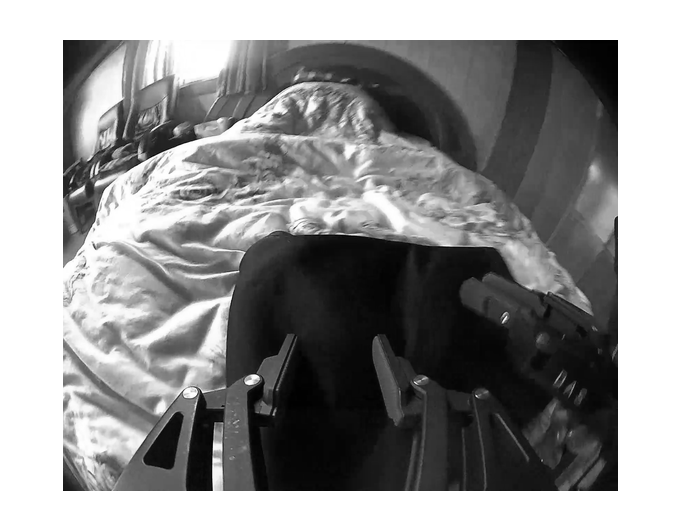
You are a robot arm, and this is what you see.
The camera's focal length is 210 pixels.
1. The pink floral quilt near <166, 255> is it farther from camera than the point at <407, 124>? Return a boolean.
False
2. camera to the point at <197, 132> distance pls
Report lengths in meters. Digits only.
1.017
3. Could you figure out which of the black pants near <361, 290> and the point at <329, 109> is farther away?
point at <329, 109>
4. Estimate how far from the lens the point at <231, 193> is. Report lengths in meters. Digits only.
0.299
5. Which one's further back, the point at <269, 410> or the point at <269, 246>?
point at <269, 246>
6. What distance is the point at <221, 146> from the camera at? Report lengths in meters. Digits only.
0.343
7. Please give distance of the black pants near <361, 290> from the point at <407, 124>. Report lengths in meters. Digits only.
1.721
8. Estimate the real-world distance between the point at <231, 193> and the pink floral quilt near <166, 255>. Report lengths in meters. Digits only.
0.161
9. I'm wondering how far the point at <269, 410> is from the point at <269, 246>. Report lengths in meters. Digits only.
0.146
